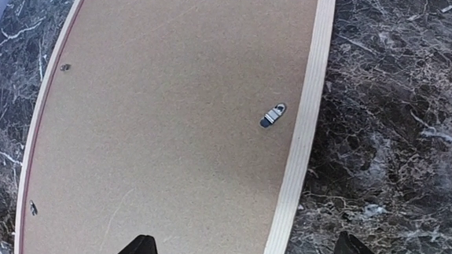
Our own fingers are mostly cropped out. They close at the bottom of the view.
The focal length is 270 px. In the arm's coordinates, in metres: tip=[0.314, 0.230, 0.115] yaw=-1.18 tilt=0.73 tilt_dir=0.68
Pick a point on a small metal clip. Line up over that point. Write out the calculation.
Small metal clip: pixel (277, 112)
Where the gripper would land: (277, 219)
Error right in the picture ~ 0.001 m
Error up in the picture ~ 0.076 m
Picture right, in the arm's axes = (cos(yaw), sin(yaw)) = (cos(-1.18), sin(-1.18)) = (0.381, -0.925)
Picture up, in the arm's axes = (-sin(yaw), cos(yaw)) = (0.925, 0.381)
Move = error right * picture right + error up * picture up = 0.001 * (0.381, -0.925) + 0.076 * (0.925, 0.381) = (0.071, 0.028) m
Target = tip + move = (0.314, 0.230) + (0.071, 0.028) = (0.385, 0.258) m
Distance to move = sqrt(0.071**2 + 0.028**2) = 0.076 m
Lined up already (within 0.02 m)? 0.076 >= 0.02, so no
